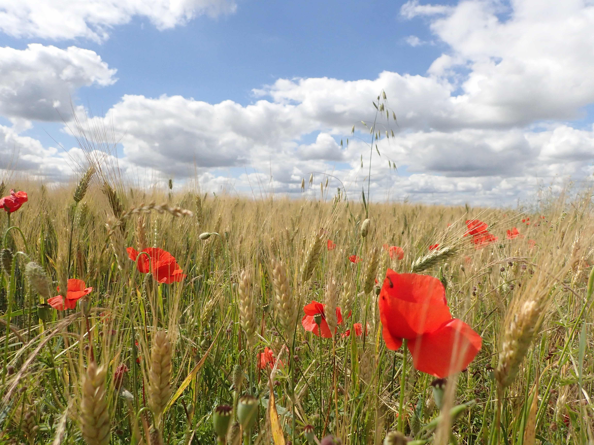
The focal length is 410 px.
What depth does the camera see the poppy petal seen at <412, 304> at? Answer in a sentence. The range from the camera to the poppy petal seen at <412, 304> is 23.2 cm.
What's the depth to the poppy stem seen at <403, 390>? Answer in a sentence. From where the picture was taken, the poppy stem seen at <403, 390> is about 23.6 cm away.
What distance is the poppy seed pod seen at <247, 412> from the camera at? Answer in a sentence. Relative to the camera, the poppy seed pod seen at <247, 412> sits at a depth of 19.1 cm.
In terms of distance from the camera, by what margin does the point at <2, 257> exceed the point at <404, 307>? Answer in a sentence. How much farther the point at <2, 257> is than the point at <404, 307> from the camera: 8.8 cm.
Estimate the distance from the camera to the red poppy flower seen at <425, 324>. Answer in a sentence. The red poppy flower seen at <425, 324> sits 23.0 cm from the camera.
